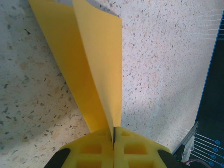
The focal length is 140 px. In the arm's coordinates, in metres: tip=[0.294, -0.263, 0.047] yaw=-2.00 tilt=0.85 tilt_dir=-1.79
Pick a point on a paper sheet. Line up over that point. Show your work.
Paper sheet: at (92, 66)
Spot straight below the gripper: (83, 115)
Error right in the image ≈ 0.009 m
Error up in the image ≈ 0.042 m
Image right, in the arm's axes = (cos(yaw), sin(yaw)) = (cos(-2.00), sin(-2.00)) = (-0.416, -0.909)
Image up, in the arm's axes = (-sin(yaw), cos(yaw)) = (0.909, -0.416)
Move = error right × image right + error up × image up = 0.009 × (-0.416, -0.909) + 0.042 × (0.909, -0.416) = (0.034, -0.026) m
Target = tip + move = (0.294, -0.263) + (0.034, -0.026) = (0.328, -0.289) m
Distance to move = √(0.034² + (-0.026)²) = 0.043 m
Lined up to begin with (within 0.02 m)? 0.043 ≥ 0.02, so no
